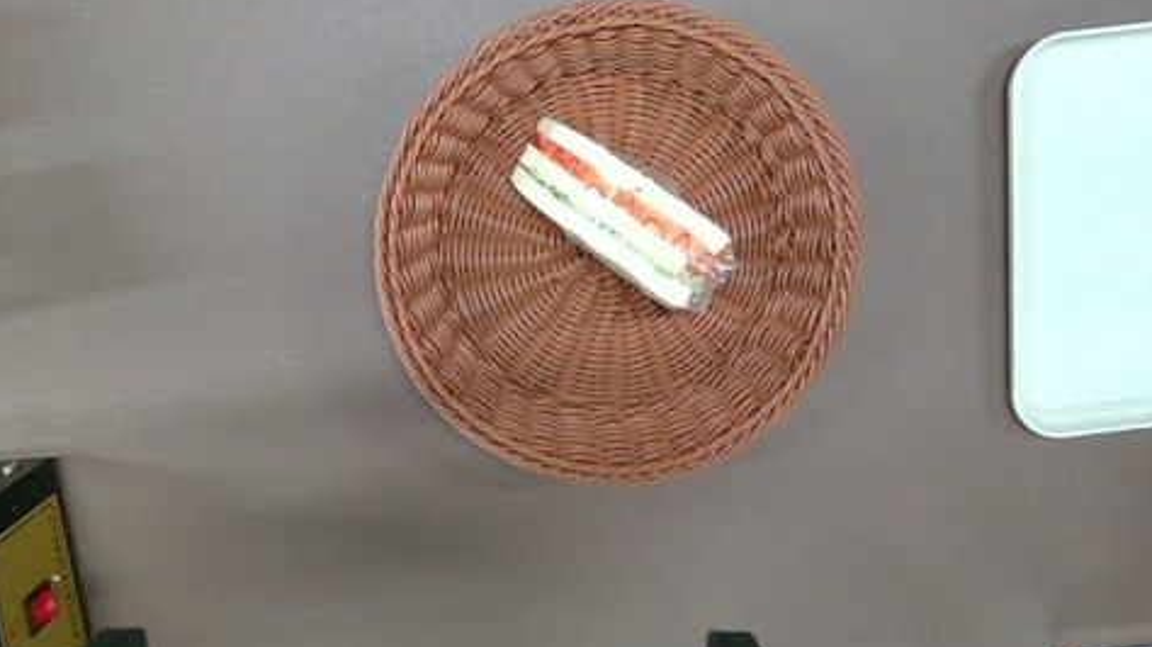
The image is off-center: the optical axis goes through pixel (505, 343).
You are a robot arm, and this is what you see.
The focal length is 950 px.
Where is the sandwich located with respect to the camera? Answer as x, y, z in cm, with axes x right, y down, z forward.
(6.6, -7.0, 52.4)
